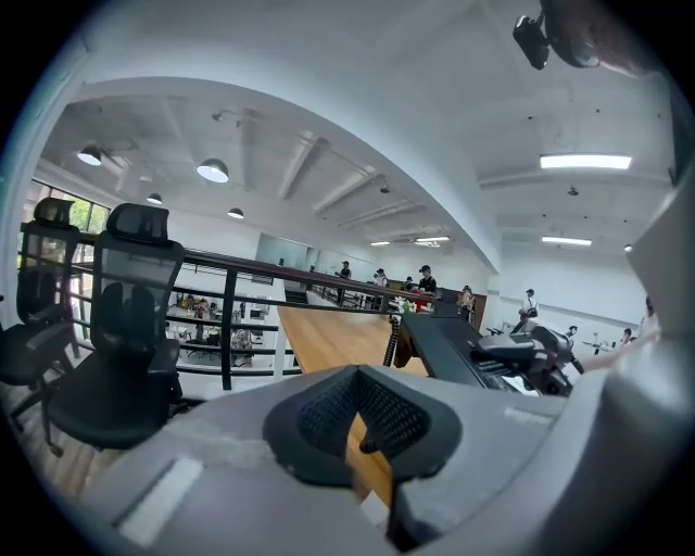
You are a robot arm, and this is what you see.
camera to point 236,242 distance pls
Its depth is about 208.3 inches.
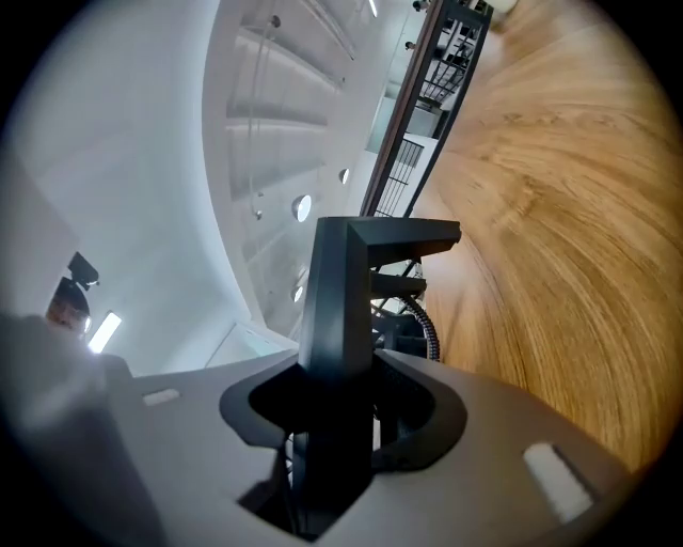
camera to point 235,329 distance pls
Its depth is about 102.9 inches.
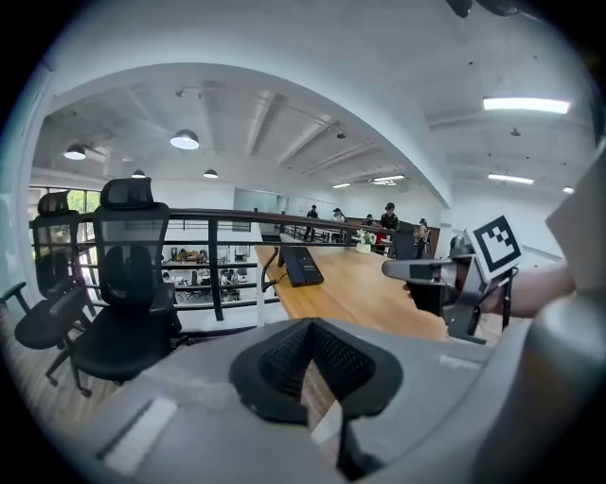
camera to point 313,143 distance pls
Its depth is about 157.0 inches.
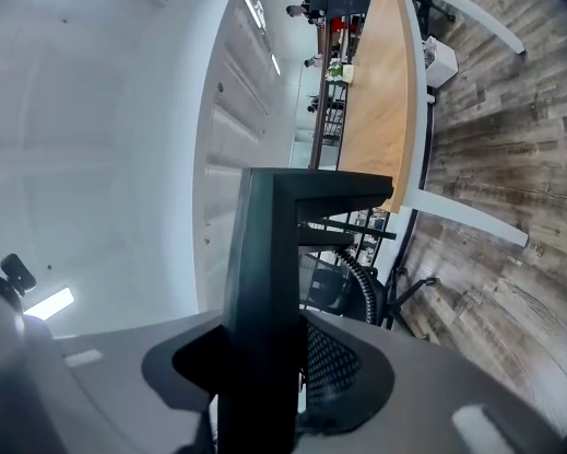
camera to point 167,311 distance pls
Its depth is about 85.5 inches.
